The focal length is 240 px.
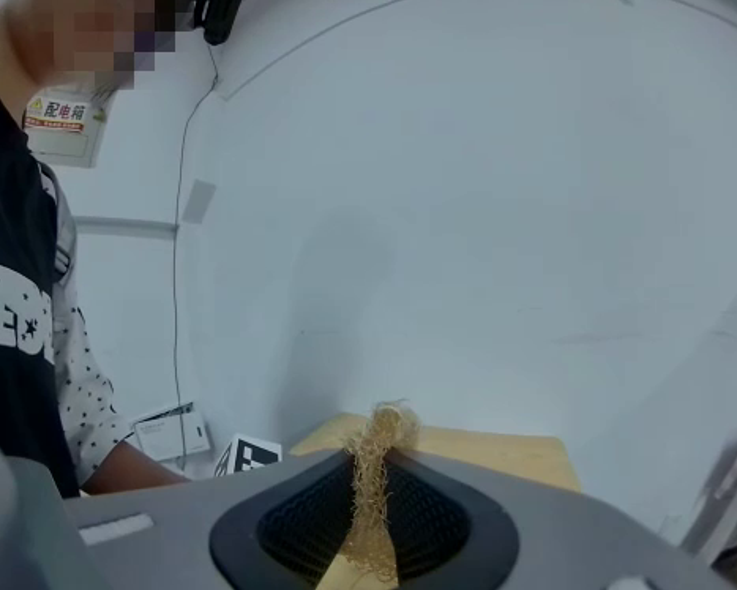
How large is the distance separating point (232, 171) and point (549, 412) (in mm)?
1311

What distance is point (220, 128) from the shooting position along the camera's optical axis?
0.928 meters

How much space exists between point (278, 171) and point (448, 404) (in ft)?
2.878

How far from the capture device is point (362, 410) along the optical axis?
624mm

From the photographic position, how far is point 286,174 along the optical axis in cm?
73.3

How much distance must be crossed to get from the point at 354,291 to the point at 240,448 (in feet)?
1.554

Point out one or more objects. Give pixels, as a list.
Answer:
- scrubber [376,478]

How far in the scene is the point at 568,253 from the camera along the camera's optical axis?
41.5cm

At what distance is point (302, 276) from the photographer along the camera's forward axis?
70.4cm

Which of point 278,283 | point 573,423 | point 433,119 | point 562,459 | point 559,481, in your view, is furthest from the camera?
point 278,283

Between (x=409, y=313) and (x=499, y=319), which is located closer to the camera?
(x=499, y=319)

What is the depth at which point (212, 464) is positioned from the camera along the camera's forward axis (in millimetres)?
805

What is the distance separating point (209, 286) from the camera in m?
0.935

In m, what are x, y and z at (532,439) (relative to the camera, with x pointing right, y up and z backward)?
(0.386, -0.323, -0.424)

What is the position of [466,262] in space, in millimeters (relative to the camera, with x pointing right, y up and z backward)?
(216, 75, -511)

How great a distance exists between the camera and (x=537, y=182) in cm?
43.8

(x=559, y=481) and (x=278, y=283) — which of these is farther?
(x=278, y=283)

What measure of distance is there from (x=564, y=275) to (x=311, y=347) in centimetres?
67.3
